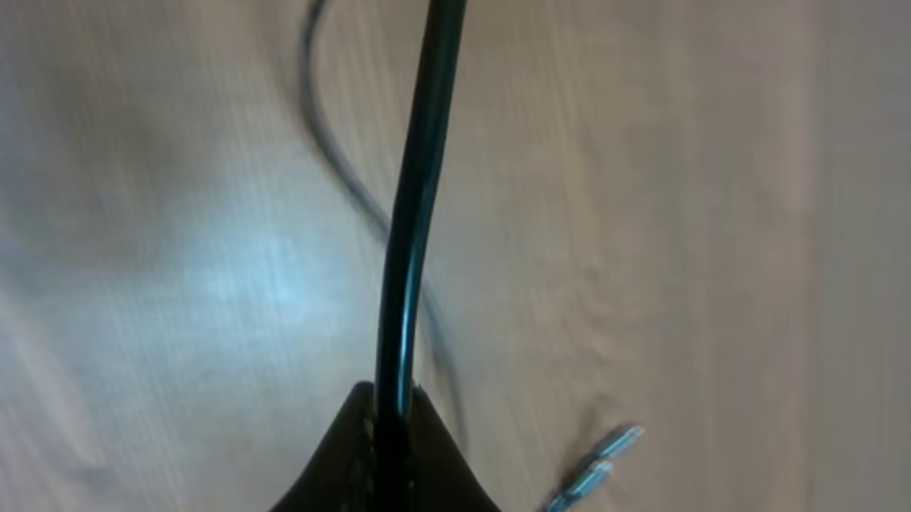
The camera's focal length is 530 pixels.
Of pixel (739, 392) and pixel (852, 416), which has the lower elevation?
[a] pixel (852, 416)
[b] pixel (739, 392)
[b] pixel (739, 392)
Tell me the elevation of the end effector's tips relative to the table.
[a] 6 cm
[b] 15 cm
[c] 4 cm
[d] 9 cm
[b] 15 cm
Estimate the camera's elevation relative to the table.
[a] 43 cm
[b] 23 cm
[b] 23 cm
